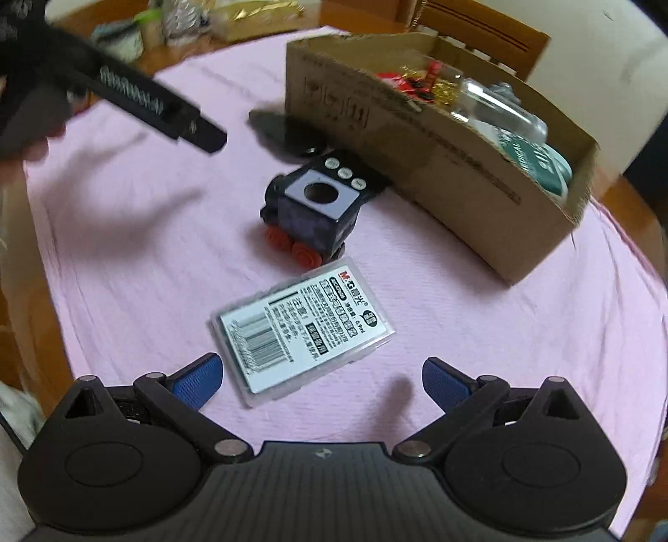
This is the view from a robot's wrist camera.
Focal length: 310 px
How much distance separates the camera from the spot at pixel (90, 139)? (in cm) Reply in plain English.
Around 23 centimeters.
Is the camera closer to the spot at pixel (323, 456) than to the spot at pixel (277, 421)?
yes
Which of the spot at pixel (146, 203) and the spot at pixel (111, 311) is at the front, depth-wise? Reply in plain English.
Looks like the spot at pixel (111, 311).
